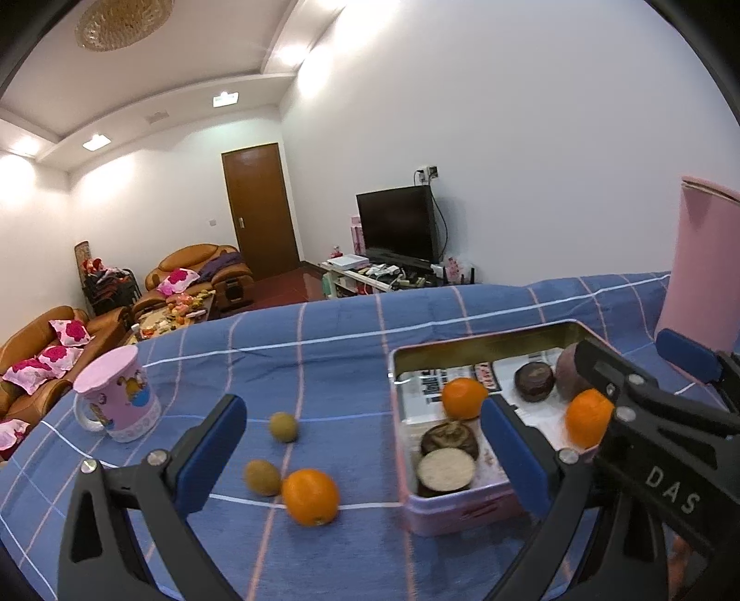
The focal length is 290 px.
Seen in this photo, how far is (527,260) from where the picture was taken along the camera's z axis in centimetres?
113.4

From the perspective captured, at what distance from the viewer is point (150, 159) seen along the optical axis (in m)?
2.77

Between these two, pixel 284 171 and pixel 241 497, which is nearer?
pixel 241 497

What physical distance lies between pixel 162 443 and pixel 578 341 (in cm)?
43.8

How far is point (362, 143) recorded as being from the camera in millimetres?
1976

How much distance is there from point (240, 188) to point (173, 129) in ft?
5.06

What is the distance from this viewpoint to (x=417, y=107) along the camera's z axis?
1.34 meters

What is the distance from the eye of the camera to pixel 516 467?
2.80 inches

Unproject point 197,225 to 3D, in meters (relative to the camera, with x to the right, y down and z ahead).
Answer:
(-2.354, -1.293, 3.428)

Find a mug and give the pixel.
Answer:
(117, 398)

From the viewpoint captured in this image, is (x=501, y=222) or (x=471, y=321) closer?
(x=471, y=321)

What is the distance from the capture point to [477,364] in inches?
10.13

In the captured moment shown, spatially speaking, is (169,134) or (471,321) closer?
(471,321)

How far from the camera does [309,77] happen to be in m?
2.30

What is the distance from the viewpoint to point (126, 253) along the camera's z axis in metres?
2.96

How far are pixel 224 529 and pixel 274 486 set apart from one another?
0.172ft

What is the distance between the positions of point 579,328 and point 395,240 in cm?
162.9

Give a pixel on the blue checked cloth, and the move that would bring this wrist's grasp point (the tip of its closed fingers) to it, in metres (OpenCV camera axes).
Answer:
(324, 351), offset (-0.039, 0.002, 0.161)

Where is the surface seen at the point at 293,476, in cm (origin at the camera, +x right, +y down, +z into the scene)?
(-4.3, 10.2, 15.6)
